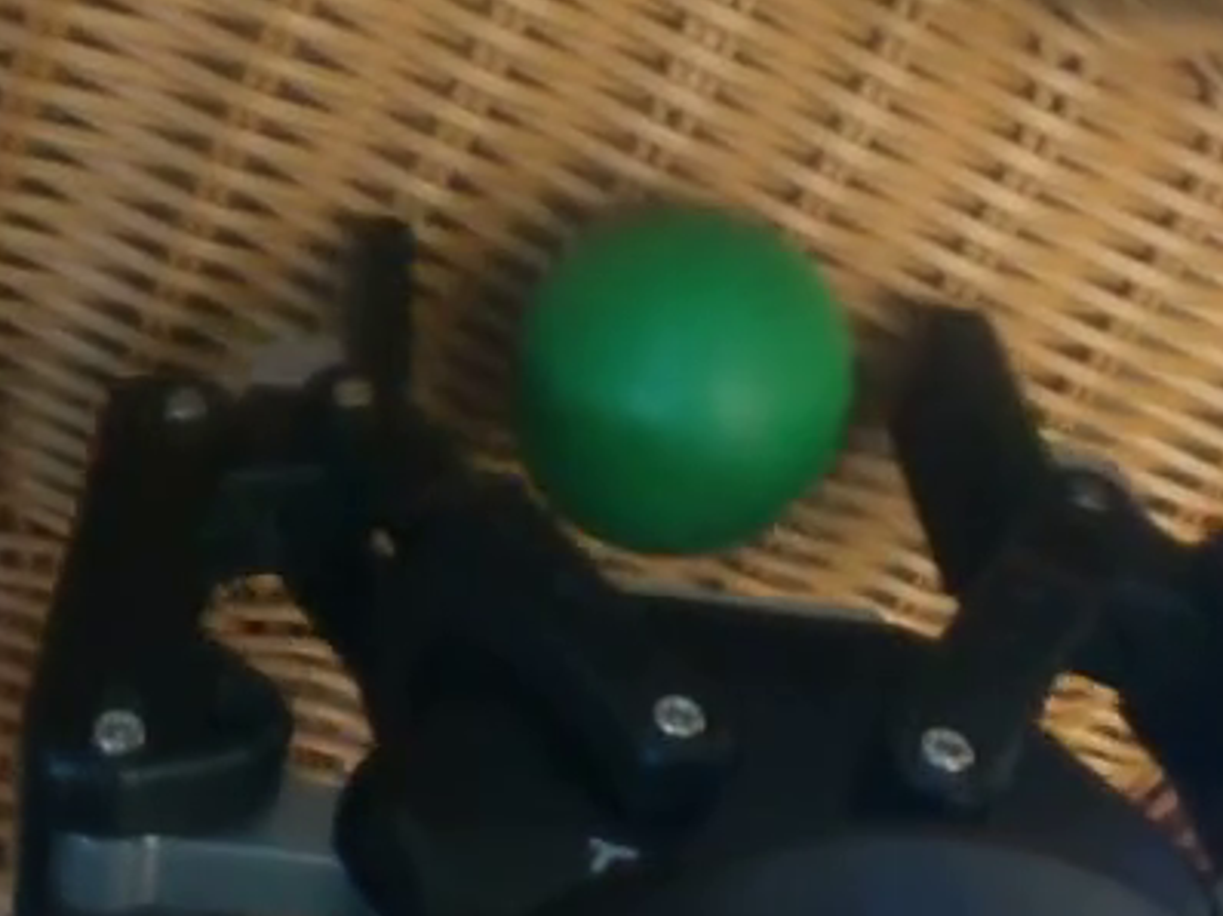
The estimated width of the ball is 4.2 cm.
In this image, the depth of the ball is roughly 22.5 cm.
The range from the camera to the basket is 23.3 cm.
